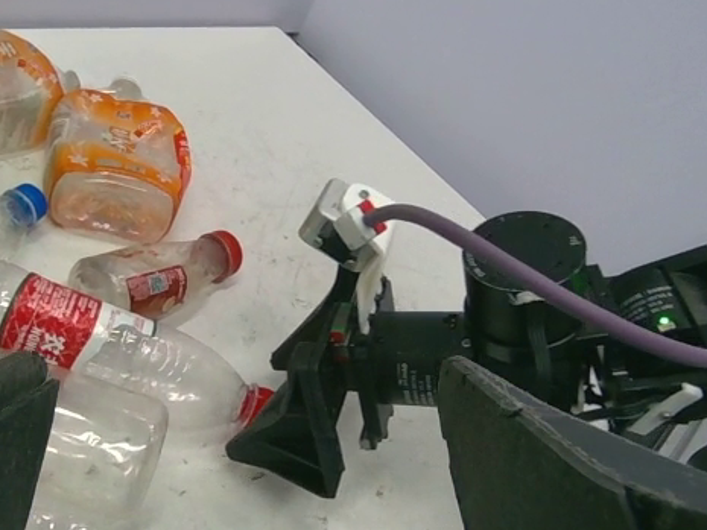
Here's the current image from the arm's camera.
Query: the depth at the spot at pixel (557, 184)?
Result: Roughly 85.8cm.
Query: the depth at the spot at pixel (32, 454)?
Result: Roughly 12.7cm.
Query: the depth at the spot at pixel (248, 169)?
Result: Roughly 69.3cm.
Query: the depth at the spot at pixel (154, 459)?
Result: Roughly 40.9cm.
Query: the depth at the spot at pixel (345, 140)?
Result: Roughly 83.4cm.
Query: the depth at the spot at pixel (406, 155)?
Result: Roughly 88.2cm.
